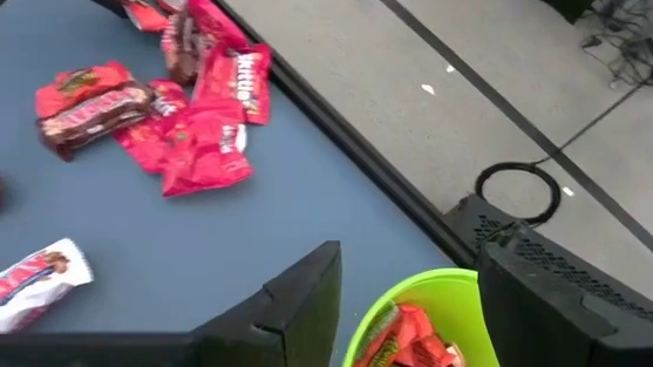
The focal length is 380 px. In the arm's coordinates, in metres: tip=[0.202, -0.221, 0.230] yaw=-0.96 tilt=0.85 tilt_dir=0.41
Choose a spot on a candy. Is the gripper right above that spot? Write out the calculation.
Candy: at (53, 270)
Spot straight below the gripper: (326, 336)
Gap right in the picture ≈ -0.193 m
Gap up in the picture ≈ 0.033 m
Picture right, in the arm's axes = (cos(yaw), sin(yaw)) = (cos(-0.96), sin(-0.96)) = (0.574, -0.819)
Picture up, in the arm's axes = (-sin(yaw), cos(yaw)) = (0.819, 0.574)
Move = gap right · picture right + gap up · picture up = -0.193 · (0.574, -0.819) + 0.033 · (0.819, 0.574) = (-0.084, 0.177) m
New position = tip + move = (0.202, -0.221) + (-0.084, 0.177) = (0.118, -0.044) m
Distance to move = √((-0.084)² + 0.177²) = 0.196 m
Lined up (within 0.02 m)? 0.196 ≥ 0.02, so no
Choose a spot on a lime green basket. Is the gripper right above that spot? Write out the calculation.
Lime green basket: at (441, 290)
Spot straight below the gripper: (326, 336)
Gap right in the picture ≈ 0.070 m
Gap up in the picture ≈ 0.024 m
Picture right, in the arm's axes = (cos(yaw), sin(yaw)) = (cos(-0.96), sin(-0.96)) = (0.574, -0.819)
Picture up, in the arm's axes = (-sin(yaw), cos(yaw)) = (0.819, 0.574)
Move = gap right · picture right + gap up · picture up = 0.070 · (0.574, -0.819) + 0.024 · (0.819, 0.574) = (0.060, -0.044) m
New position = tip + move = (0.202, -0.221) + (0.060, -0.044) = (0.262, -0.265) m
Distance to move = √(0.060² + (-0.044)²) = 0.074 m
Lined up (within 0.02 m)? 0.074 ≥ 0.02, so no
